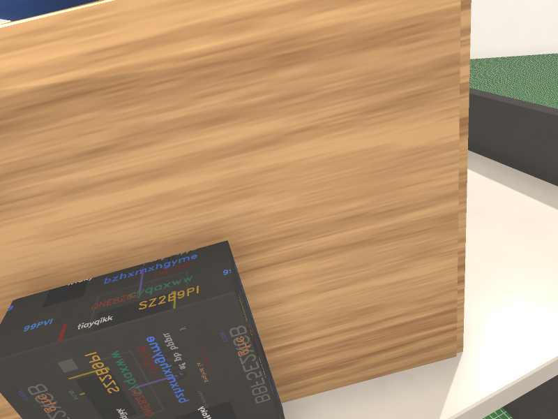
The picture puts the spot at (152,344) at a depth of 0.277 m.
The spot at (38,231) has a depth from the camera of 0.301 m.
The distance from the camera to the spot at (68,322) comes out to 0.277 m.
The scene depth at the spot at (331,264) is 0.353 m.
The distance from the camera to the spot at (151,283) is 0.294 m.
